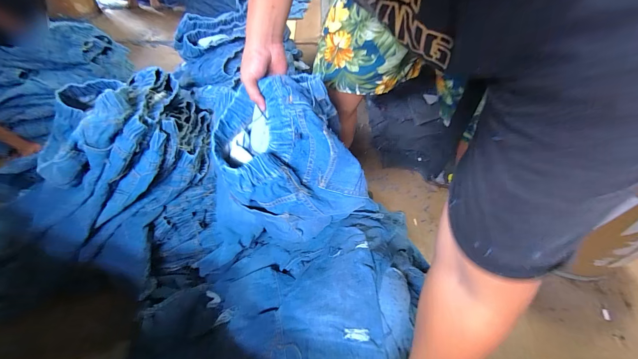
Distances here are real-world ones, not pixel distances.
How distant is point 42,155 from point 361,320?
33.16 inches

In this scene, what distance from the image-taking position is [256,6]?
0.47 m

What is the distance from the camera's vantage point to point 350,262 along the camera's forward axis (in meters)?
0.66

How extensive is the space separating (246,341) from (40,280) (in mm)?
763

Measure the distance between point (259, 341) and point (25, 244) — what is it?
2.807 ft

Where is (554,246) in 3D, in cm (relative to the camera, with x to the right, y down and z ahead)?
(16.0, 4.5, 19.4)

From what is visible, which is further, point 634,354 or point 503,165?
point 634,354

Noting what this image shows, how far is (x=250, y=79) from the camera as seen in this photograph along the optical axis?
50.0 cm

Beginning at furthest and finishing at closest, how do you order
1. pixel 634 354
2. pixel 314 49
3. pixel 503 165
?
pixel 314 49, pixel 634 354, pixel 503 165

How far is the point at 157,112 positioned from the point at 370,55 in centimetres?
49.9

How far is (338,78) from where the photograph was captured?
63.5cm

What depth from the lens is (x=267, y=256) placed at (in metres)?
0.76

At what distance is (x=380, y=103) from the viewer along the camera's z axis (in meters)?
1.28

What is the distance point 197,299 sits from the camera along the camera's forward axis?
2.553ft

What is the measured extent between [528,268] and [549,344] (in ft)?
2.79

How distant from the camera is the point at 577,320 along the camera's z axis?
840 mm

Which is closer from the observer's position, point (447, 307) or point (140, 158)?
point (447, 307)

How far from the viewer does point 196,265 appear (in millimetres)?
819

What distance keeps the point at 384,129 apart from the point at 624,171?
3.710ft

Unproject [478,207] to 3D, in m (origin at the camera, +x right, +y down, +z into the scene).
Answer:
(0.117, 0.020, 0.209)

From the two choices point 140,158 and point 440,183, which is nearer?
point 140,158

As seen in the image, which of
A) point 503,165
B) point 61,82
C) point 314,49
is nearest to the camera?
point 503,165

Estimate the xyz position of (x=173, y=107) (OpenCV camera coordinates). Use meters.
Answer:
(-0.407, -0.201, 0.799)
